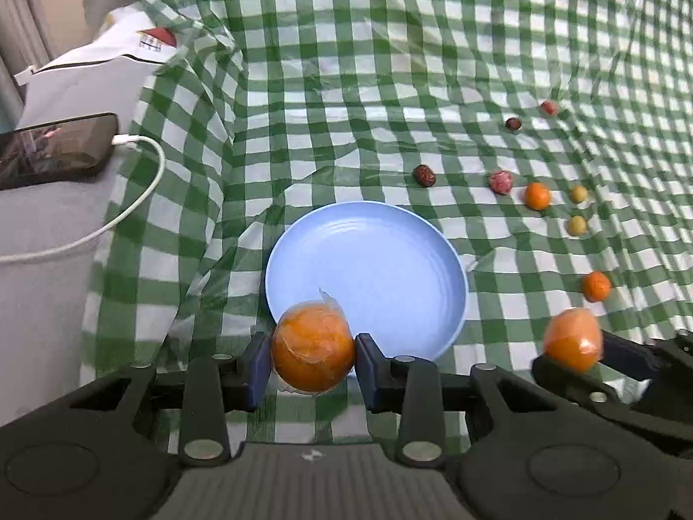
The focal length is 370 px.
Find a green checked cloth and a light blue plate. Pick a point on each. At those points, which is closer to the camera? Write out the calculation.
Green checked cloth: pixel (346, 54), depth ≈ 56.2 cm
Light blue plate: pixel (396, 279), depth ≈ 37.9 cm
Depths: 37.9 < 56.2
Closer to the camera: light blue plate
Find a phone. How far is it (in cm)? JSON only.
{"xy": [72, 148], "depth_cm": 26.2}
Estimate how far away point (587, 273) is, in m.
0.366
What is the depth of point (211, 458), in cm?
5.7
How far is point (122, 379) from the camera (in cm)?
8.2
